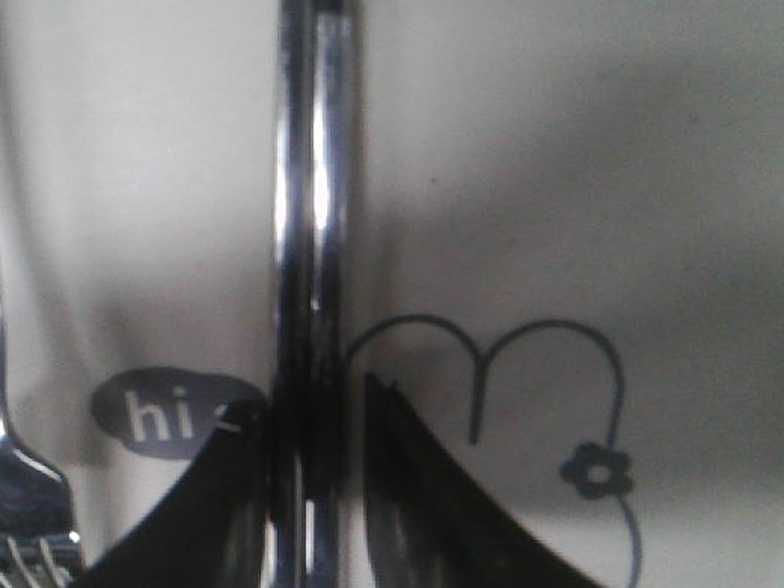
### how to center the jaws on the silver fork near (0, 501)? left or right, up or down, how much
Roughly is fine.
The move is 0.05 metres to the left and 0.01 metres down.

